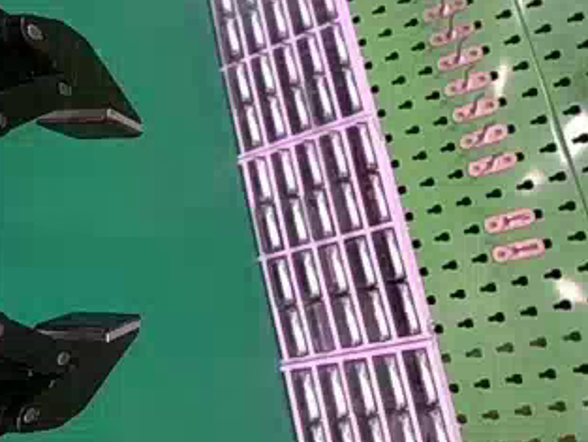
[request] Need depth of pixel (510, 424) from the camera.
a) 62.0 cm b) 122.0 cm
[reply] a
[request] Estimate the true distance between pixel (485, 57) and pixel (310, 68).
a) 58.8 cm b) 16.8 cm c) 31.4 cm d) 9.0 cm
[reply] c
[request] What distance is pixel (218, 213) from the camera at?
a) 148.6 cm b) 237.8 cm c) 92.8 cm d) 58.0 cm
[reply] d
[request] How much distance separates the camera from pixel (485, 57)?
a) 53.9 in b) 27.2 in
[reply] b
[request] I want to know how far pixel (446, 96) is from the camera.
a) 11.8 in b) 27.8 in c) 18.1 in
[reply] b
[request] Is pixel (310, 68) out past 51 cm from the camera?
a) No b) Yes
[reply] b
